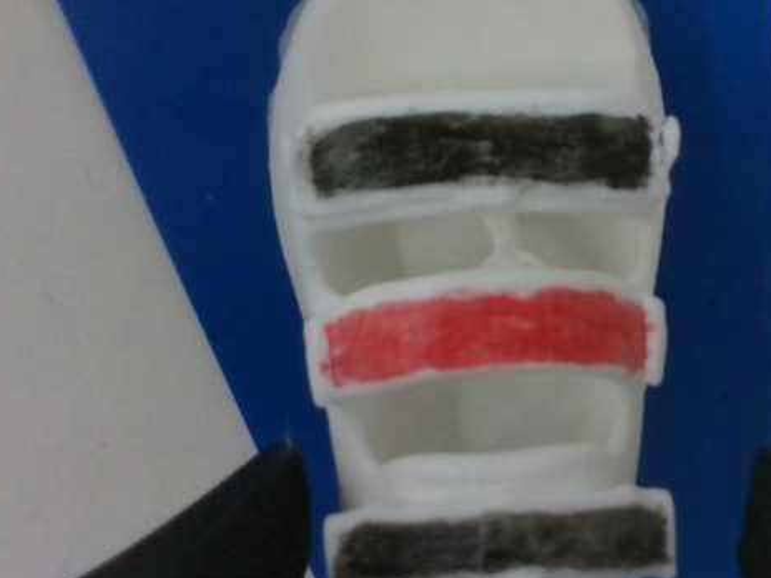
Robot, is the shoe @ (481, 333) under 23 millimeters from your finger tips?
Nope
